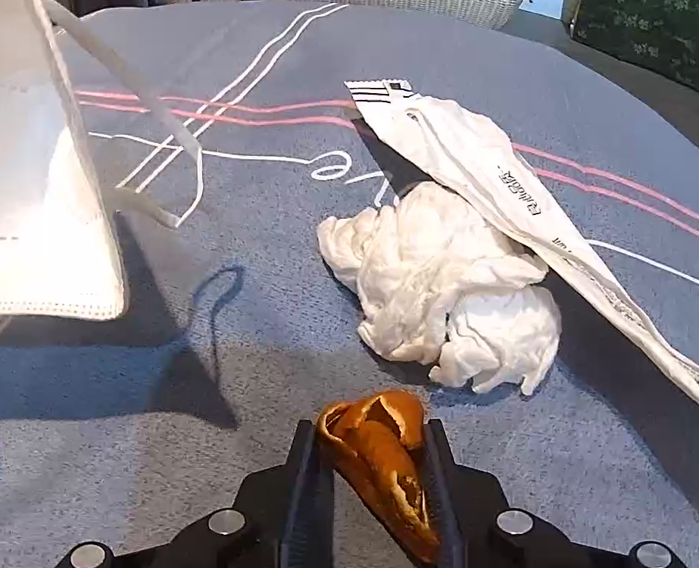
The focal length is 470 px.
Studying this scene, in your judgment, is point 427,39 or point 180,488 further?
point 427,39

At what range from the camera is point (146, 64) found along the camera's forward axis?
30.5 centimetres

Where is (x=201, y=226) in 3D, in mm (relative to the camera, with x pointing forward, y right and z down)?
(195, -64, -26)

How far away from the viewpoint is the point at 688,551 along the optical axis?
101 millimetres

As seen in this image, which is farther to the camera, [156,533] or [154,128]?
[154,128]

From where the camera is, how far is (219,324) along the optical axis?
0.532 feet

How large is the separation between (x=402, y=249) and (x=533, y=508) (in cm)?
9.4

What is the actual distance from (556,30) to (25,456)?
2238mm

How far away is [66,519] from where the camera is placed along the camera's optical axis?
4.28 inches

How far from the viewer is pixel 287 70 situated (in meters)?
0.29

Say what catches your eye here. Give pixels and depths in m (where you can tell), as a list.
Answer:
- grey-blue striped cloth [635, 422]: 0.135 m
- long white wrapper [560, 232]
- orange peel [382, 467]: 0.105 m
- crumpled white tissue [446, 293]: 0.143 m

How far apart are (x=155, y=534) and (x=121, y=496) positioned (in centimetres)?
1.6

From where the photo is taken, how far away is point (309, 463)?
96 millimetres

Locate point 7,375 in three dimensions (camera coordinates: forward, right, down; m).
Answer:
(0.142, -0.132, 0.031)

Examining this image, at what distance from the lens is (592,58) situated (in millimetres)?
1536

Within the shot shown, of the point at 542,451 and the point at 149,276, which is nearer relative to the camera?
the point at 542,451

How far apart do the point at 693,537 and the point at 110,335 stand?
21.7 cm

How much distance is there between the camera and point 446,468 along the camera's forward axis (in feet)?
0.30
